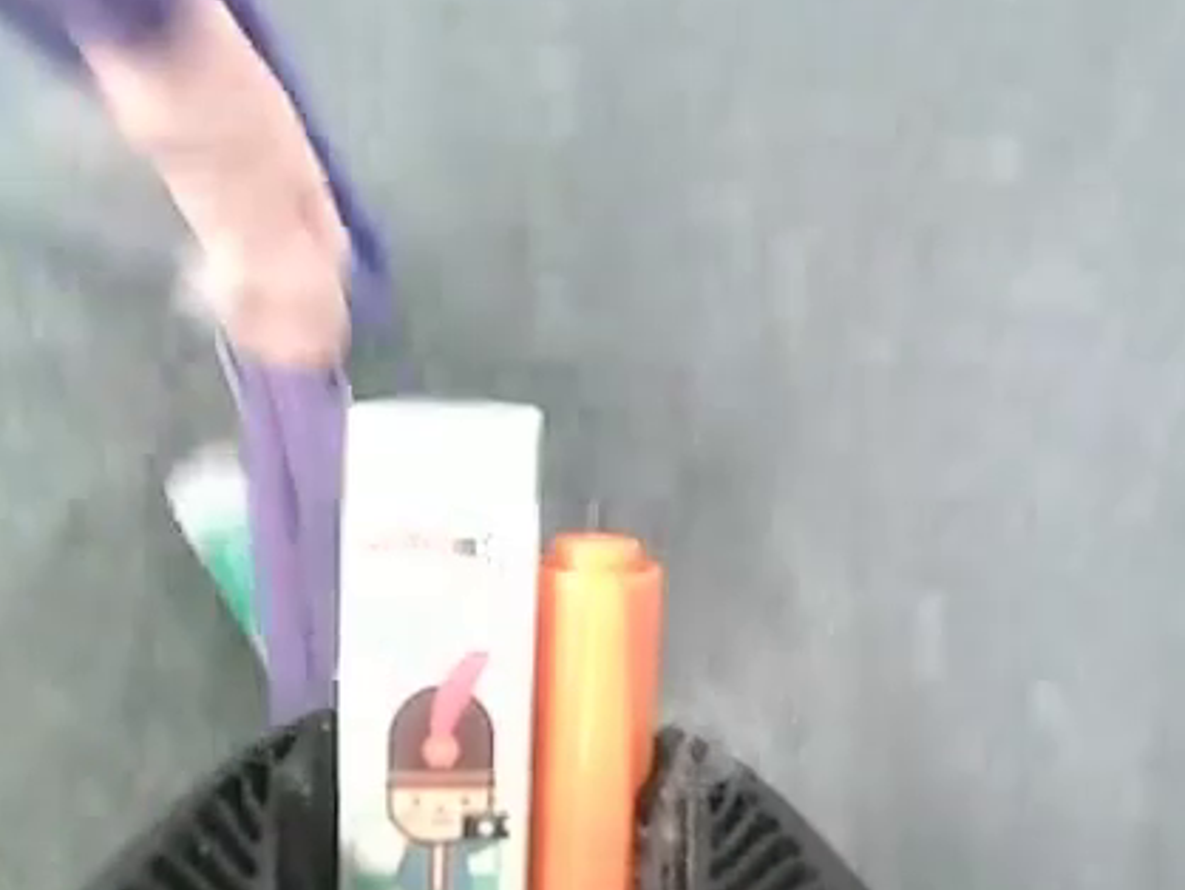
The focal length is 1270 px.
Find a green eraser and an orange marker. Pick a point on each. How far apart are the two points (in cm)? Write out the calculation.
Green eraser: pixel (440, 474), depth ≈ 11.9 cm
Orange marker: pixel (599, 579), depth ≈ 12.3 cm
Offset in the image plane ≈ 1.8 cm
Depth offset = 12.3 - 11.9 = 0.4 cm
Straight-line distance = sqrt(offset in the image plane^2 + depth offset^2) = sqrt(1.8^2 + 0.4^2) = 1.8 cm
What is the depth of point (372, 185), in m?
0.334
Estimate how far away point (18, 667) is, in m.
0.278
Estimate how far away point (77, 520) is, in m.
0.292
